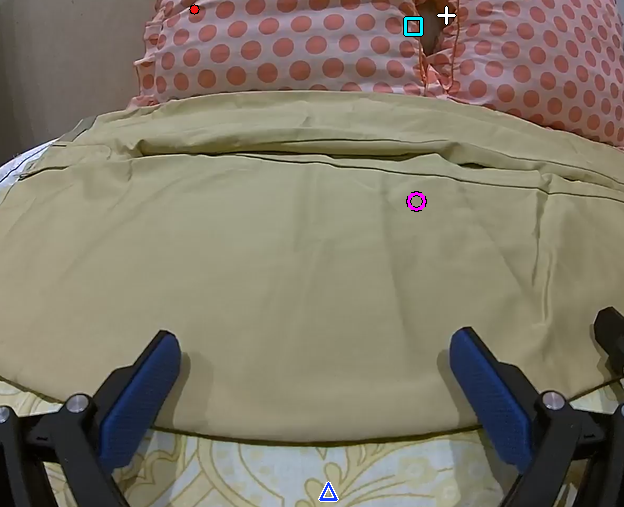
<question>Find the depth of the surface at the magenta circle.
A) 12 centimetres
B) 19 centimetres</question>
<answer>B</answer>
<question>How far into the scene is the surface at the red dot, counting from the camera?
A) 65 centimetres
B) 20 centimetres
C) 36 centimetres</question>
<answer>C</answer>
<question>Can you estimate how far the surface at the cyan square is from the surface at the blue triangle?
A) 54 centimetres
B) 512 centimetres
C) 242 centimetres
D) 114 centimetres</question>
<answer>A</answer>
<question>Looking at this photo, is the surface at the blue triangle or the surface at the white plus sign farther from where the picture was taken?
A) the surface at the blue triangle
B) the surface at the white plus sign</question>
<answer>B</answer>
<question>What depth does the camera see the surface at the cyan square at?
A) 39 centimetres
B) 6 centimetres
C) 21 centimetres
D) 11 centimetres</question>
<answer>A</answer>
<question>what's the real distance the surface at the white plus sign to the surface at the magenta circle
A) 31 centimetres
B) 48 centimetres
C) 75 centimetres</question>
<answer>B</answer>
